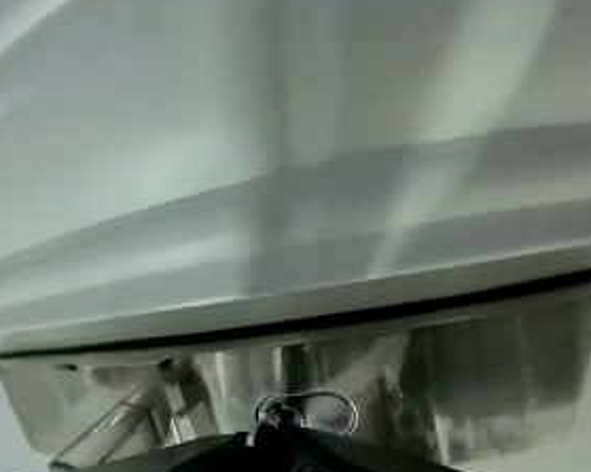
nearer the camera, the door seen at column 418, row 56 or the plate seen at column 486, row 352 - the door
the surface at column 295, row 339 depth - 110 millimeters
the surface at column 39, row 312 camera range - 101 millimeters
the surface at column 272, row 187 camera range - 82 millimeters
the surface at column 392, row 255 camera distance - 81 millimeters
